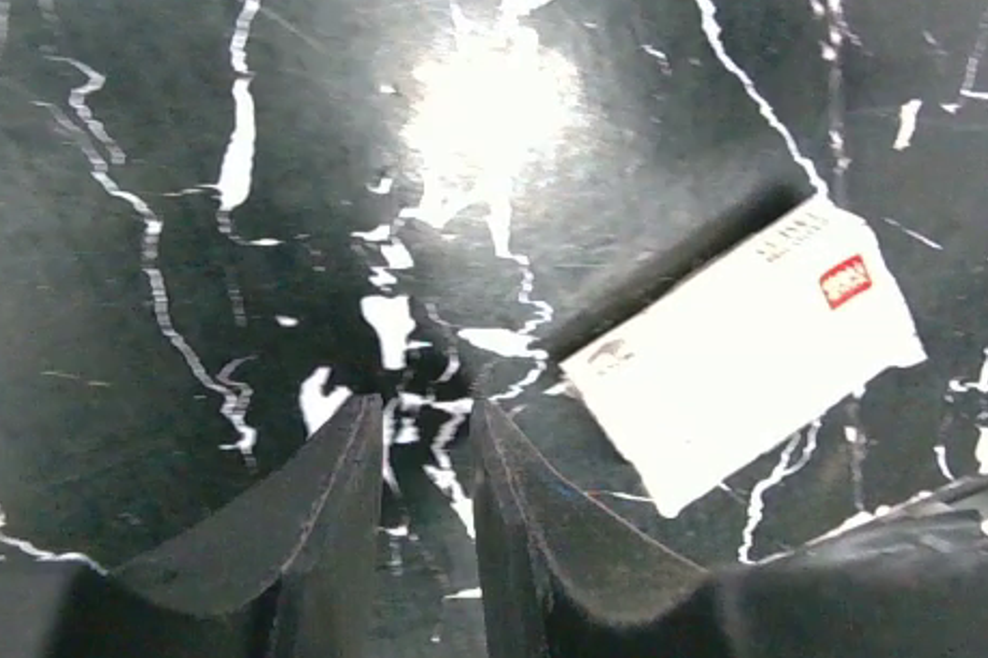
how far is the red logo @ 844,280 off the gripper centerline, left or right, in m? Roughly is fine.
right by 0.07 m
